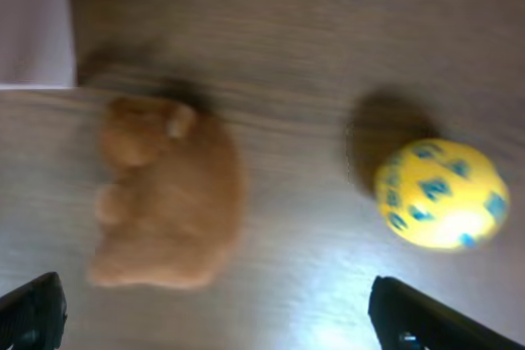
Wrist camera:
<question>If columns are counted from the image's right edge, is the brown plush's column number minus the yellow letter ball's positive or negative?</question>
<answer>positive</answer>
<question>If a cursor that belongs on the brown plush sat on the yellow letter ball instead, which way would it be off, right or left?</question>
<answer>right</answer>
